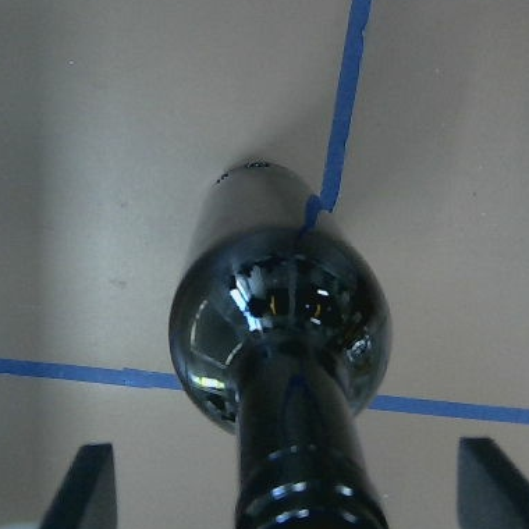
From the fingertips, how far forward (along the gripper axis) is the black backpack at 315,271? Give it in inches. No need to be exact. This image doesn't seem to have a black backpack in it.
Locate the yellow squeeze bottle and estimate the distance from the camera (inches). No yellow squeeze bottle in view, so I can't say.
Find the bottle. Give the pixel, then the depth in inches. 281,309, 7 in
